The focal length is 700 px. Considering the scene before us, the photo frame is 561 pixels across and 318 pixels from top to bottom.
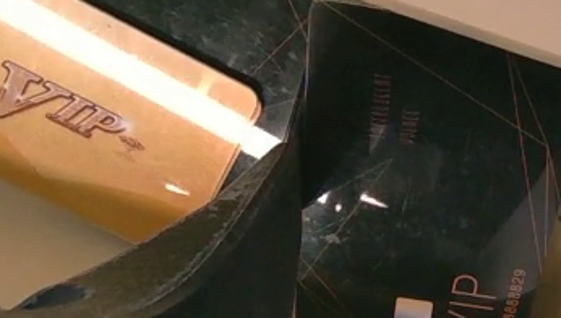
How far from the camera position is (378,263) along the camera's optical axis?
6.18 inches

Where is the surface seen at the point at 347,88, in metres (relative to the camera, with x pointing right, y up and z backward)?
(0.013, 0.014, -0.136)

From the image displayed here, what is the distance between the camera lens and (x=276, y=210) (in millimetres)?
118

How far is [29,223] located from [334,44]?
0.09m

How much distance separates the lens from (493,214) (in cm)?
14.2

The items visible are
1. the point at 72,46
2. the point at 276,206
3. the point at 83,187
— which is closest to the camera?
the point at 276,206

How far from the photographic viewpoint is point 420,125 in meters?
0.14

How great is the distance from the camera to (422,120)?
0.446 ft

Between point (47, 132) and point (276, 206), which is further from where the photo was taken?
point (47, 132)

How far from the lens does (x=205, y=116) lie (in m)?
0.15

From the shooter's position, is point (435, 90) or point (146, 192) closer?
point (435, 90)

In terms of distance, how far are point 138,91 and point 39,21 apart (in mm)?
23

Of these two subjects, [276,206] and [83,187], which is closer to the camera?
[276,206]

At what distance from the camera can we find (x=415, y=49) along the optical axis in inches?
5.04

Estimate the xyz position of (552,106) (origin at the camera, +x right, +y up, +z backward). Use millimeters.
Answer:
(51, 10, -126)

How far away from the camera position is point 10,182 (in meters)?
0.18

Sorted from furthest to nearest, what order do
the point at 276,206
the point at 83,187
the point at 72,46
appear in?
the point at 83,187 → the point at 72,46 → the point at 276,206

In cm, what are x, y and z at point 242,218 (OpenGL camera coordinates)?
(-0.5, -0.8, -10.5)

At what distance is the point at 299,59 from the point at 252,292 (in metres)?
0.05

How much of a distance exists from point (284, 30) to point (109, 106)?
0.145 ft

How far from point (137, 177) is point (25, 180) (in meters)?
0.03

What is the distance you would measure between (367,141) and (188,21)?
0.139 ft

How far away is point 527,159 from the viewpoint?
134 mm
